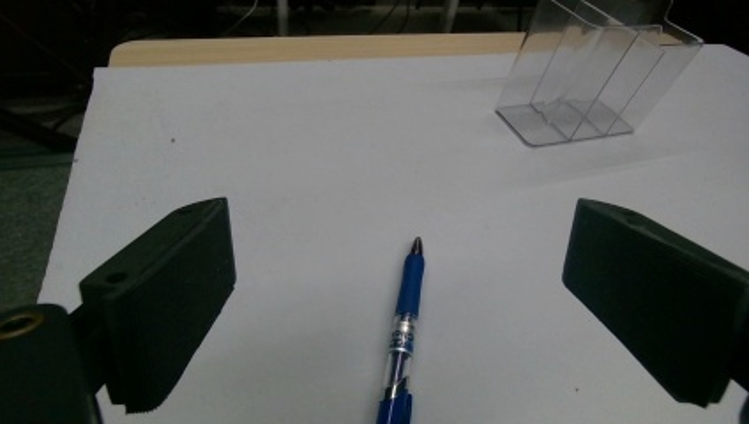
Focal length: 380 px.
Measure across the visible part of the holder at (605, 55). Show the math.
Actual size ≈ 13.7 cm
Opposite edges: (511, 73), (679, 73)
Size in the image = 679 - 511 = 168 px
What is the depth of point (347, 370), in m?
0.183
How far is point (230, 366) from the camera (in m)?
0.177
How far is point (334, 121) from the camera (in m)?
0.313
